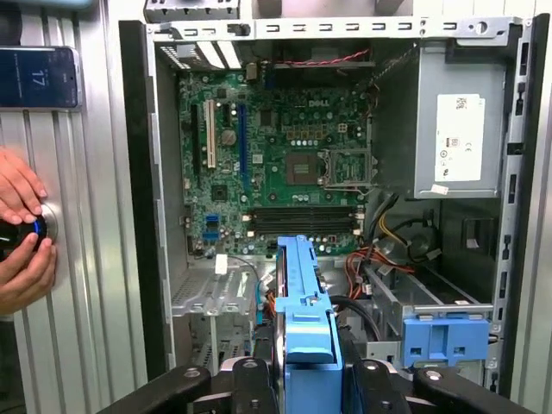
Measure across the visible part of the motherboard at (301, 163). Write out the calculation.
True span ≈ 24.4 cm
Edge pixels: (183, 163), (371, 163)
Span in the image = 371 - 183 = 188 px
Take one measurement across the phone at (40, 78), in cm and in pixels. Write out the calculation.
True span ≈ 7.7 cm
Edge pixels: (40, 47), (40, 109)
Span in the image = 109 - 47 = 62 px
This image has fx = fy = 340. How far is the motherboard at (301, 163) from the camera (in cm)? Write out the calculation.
Distance = focal length · true span / span in the image = 340 · 24.4 / 188 = 44.1 cm
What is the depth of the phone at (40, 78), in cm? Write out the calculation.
Distance = focal length · true span / span in the image = 340 · 7.7 / 62 = 42.2 cm
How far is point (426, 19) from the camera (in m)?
0.280
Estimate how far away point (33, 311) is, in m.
0.501
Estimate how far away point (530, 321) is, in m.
0.506
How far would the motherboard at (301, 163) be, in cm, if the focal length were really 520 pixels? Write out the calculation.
Distance = focal length · true span / span in the image = 520 · 24.4 / 188 = 67.5 cm
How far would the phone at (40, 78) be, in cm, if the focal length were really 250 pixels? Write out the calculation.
Distance = focal length · true span / span in the image = 250 · 7.7 / 62 = 31.0 cm
